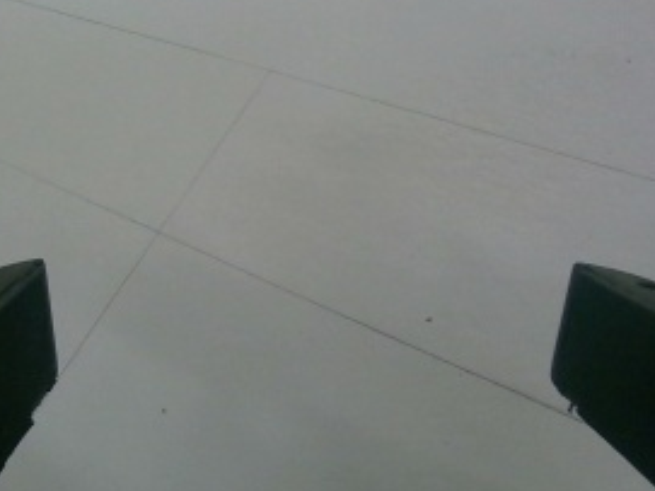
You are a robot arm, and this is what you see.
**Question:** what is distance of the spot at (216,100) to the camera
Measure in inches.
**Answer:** Estimated at 9.2 in.

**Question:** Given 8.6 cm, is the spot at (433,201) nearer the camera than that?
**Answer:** nope

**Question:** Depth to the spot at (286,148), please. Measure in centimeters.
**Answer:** Depth: 21.8 cm.

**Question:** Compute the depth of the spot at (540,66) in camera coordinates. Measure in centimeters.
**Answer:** Depth: 23.2 cm.

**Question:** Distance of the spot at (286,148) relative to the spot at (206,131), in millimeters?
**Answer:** About 37 mm.

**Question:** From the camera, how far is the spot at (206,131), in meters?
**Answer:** It's 0.225 m away.

